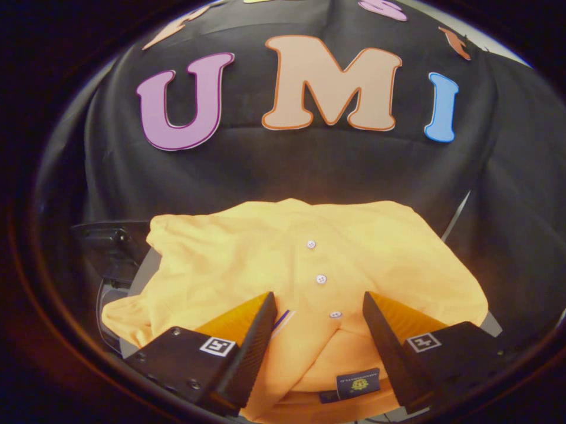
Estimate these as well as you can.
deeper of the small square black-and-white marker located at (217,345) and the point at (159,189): The point at (159,189)
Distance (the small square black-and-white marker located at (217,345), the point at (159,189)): 57.5 centimetres
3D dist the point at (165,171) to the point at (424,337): 61.4 centimetres
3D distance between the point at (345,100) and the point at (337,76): 7.4 centimetres
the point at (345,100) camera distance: 36.0 centimetres
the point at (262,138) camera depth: 42.4 centimetres
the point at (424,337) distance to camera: 5.0 centimetres
